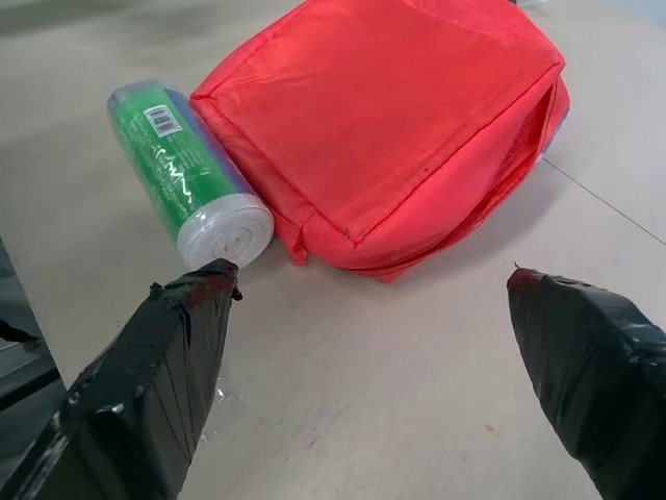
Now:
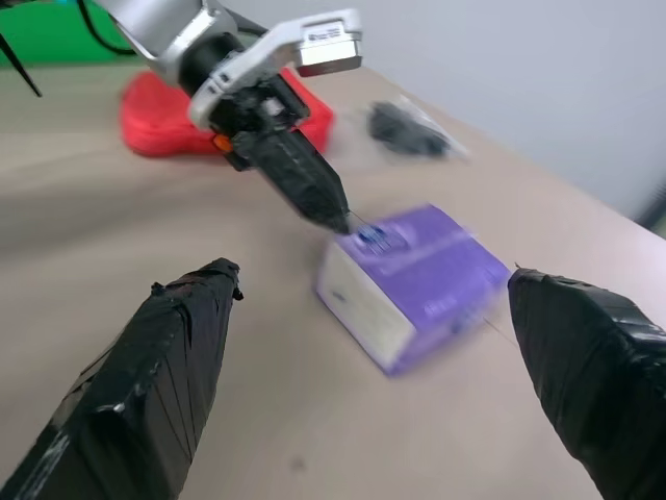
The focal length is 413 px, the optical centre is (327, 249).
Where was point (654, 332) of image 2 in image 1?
on the gripper
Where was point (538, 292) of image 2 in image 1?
on the gripper
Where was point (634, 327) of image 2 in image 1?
on the gripper
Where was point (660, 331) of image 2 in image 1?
on the gripper
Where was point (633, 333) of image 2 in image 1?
on the gripper
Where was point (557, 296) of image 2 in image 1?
on the gripper
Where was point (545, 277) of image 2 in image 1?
on the gripper
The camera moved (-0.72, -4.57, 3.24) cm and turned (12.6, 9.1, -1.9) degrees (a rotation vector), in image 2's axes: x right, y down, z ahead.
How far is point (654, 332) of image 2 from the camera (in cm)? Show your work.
In image 1: it moves with the camera, so can't triangulate
Estimated depth ~ 6.5 cm
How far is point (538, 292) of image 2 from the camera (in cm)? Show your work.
In image 1: it moves with the camera, so can't triangulate
Estimated depth ~ 8.7 cm
